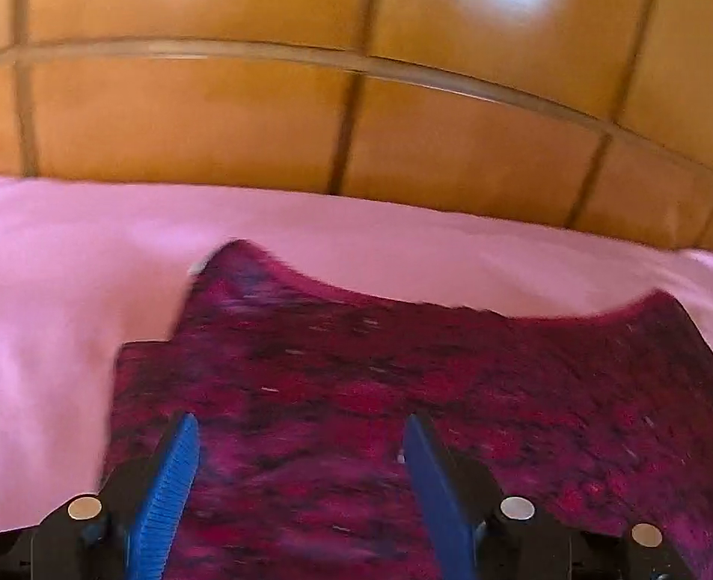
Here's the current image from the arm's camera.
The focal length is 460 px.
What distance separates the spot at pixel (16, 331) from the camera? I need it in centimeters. Its depth is about 20.9 cm.
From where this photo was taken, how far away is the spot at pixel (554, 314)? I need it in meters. Its depth is about 0.352 m.
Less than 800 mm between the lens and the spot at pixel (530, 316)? yep
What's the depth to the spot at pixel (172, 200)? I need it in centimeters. Estimated at 37.5 cm.
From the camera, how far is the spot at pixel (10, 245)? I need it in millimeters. 271 mm or so.
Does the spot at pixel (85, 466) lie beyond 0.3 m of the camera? nope
